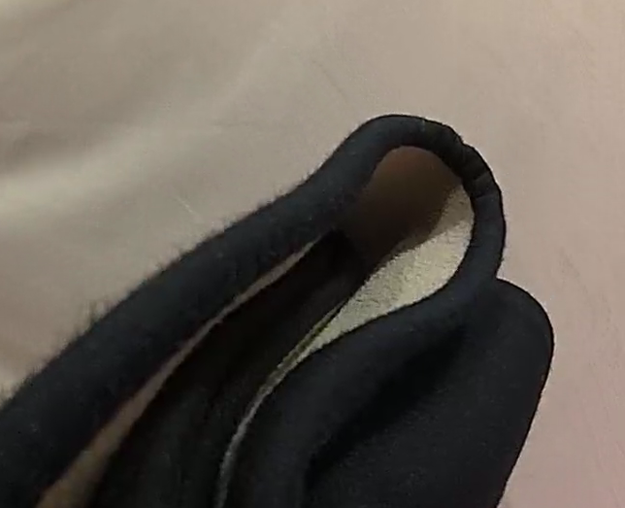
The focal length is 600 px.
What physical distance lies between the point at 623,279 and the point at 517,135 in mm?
91

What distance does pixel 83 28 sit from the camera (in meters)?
0.323

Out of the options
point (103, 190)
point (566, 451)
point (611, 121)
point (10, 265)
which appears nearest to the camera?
point (611, 121)

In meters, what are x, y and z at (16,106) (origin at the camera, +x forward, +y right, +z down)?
(0.348, -0.183, -0.103)

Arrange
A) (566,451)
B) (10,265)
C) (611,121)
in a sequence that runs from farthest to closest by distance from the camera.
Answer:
(10,265), (566,451), (611,121)

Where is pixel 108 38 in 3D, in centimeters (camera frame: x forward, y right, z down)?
(32.2, -11.2, -13.0)

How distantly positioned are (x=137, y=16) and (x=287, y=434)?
29.9 cm

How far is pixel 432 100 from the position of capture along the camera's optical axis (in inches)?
11.54

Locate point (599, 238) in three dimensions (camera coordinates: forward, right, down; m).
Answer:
(0.288, 0.147, -0.015)

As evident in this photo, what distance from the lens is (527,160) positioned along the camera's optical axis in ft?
0.949

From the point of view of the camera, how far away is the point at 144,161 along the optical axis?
0.336 metres

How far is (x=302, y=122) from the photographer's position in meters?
0.310

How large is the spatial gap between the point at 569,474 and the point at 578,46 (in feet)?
0.751

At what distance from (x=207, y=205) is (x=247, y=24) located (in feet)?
0.340

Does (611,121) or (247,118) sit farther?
(247,118)

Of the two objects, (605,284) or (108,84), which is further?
(108,84)

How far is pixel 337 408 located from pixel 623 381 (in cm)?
27.0

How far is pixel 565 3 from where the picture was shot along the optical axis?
10.53 inches

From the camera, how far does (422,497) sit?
86mm

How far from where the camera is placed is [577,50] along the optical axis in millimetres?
271

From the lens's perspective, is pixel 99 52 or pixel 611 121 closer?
pixel 611 121

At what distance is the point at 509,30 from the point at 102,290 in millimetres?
283

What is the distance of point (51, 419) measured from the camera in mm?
59
